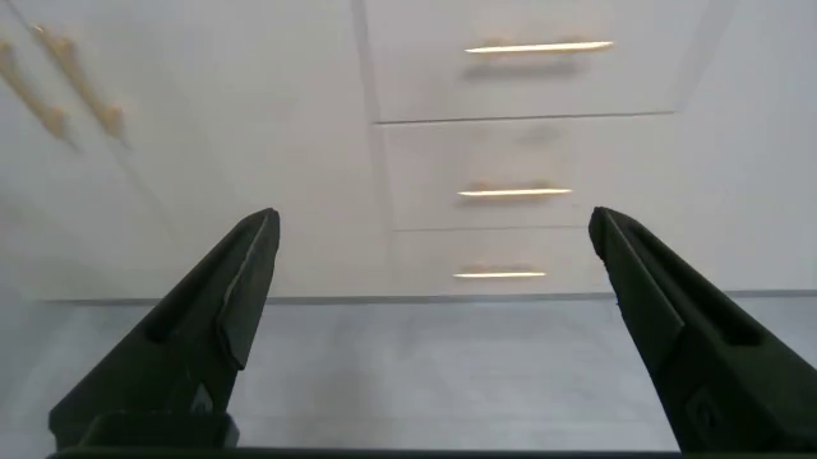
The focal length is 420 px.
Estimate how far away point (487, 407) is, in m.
0.85
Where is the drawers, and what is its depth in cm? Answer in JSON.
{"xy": [536, 88], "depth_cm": 55.3}
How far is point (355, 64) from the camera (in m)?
0.52
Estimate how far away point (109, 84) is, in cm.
53.3
